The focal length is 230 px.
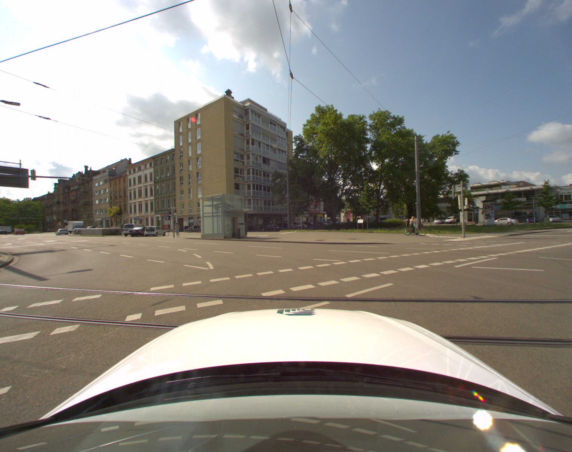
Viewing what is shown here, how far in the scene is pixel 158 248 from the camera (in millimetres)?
15743

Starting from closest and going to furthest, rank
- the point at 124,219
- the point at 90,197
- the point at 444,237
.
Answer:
the point at 444,237 → the point at 124,219 → the point at 90,197

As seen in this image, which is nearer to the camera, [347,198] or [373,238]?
[373,238]

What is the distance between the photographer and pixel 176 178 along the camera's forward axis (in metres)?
48.8

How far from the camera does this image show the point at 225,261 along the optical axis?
370 inches

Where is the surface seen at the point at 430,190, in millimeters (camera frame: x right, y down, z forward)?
(23667, -5684, 37134)

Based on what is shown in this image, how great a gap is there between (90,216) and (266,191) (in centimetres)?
7074

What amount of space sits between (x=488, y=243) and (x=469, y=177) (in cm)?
3568

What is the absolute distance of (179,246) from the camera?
1647cm

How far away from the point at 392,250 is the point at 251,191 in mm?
34444

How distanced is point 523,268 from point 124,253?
56.6 feet

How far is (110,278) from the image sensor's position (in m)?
7.13

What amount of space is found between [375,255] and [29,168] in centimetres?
2664

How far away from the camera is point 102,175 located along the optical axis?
248ft

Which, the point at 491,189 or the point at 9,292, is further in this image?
the point at 491,189

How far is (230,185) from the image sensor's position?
40.0 meters

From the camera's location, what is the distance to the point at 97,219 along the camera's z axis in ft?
249

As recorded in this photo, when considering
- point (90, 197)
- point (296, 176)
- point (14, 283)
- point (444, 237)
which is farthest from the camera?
point (90, 197)

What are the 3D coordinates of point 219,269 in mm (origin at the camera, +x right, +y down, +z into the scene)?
(-2171, 1410, 7775)

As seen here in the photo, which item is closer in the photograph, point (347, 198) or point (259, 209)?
point (259, 209)

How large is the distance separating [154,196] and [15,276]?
5155 cm

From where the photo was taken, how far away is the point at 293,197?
119ft

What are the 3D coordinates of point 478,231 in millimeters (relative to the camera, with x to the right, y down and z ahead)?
(18976, 539, 22269)
